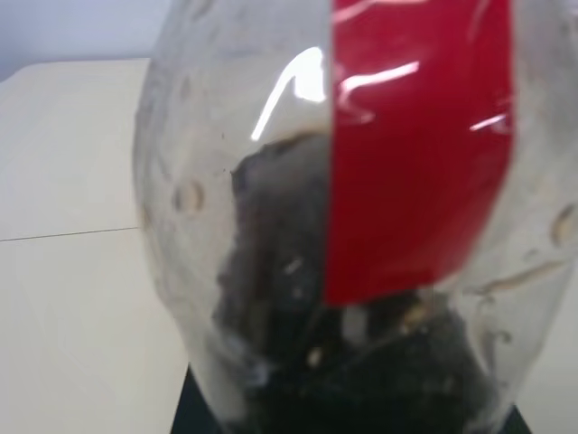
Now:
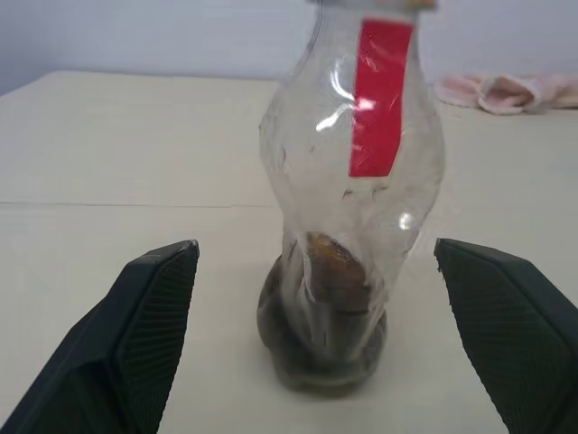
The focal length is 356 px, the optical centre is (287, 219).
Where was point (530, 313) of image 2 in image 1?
on the gripper
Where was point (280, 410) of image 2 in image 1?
out of view
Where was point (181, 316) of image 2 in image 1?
on the gripper
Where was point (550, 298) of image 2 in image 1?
on the gripper
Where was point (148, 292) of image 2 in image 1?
on the gripper
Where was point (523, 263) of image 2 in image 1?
on the gripper
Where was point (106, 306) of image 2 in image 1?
on the gripper
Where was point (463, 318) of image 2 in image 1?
on the gripper
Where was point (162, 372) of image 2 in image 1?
on the gripper
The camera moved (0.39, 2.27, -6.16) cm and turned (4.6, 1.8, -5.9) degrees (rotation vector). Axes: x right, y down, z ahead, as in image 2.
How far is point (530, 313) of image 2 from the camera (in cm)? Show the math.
Same point in image 1: it moves with the camera, so can't triangulate
Depth ≈ 6.4 cm
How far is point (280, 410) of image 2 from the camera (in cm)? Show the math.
Same point in image 1: out of view, so can't triangulate
Depth ≈ 13.4 cm
